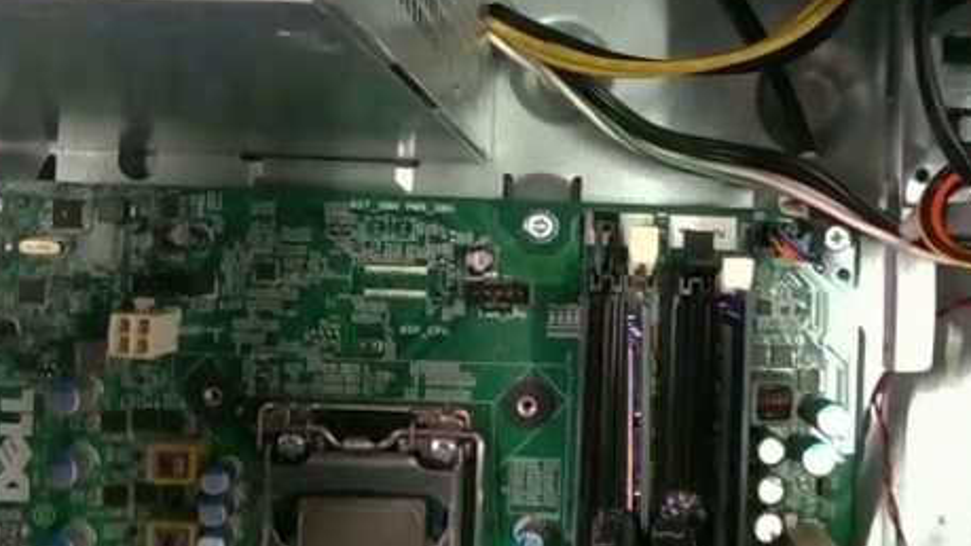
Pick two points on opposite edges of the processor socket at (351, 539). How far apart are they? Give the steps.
Real size ≈ 5.0 cm
Opposite edges: (264, 540), (480, 538)
Size in the image = sqrt((480 - 264)^2 + (540 - 538)^2) = 216 px
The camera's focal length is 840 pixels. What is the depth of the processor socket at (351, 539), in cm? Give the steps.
Distance from the camera = focal length * real size / size in the image = 840 * 5.0 / 216 = 19.4 cm
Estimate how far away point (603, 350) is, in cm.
19.1
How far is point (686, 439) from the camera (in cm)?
19.1
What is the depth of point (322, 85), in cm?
10.0
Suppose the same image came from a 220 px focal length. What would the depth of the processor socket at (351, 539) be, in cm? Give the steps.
Distance from the camera = focal length * real size / size in the image = 220 * 5.0 / 216 = 5.1 cm
